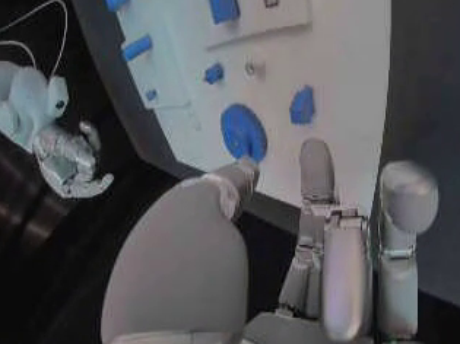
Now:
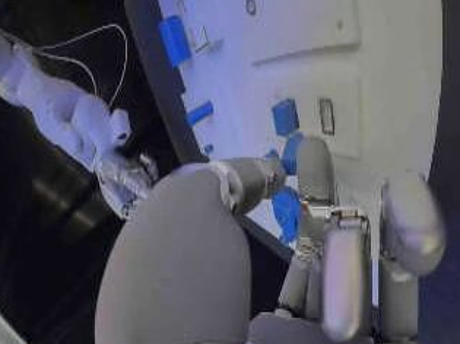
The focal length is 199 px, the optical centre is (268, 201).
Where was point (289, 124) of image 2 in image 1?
[228, 10]
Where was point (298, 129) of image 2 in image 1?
[239, 17]
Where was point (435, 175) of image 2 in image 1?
[399, 23]
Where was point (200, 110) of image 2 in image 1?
[137, 44]
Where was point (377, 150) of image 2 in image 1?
[328, 11]
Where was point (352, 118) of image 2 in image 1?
out of view
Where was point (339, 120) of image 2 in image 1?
out of view
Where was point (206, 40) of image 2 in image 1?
out of view
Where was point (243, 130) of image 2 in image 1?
[182, 52]
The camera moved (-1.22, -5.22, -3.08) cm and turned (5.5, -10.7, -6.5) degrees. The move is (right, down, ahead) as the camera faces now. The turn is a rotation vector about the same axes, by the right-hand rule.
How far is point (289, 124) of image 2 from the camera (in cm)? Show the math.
Same point in image 1: (228, 10)
Lens distortion: too large to triangulate
Depth by eye ~ 16.1 cm
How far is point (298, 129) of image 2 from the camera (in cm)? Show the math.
Same point in image 1: (239, 17)
Lens distortion: too large to triangulate
Depth by eye ~ 17.0 cm
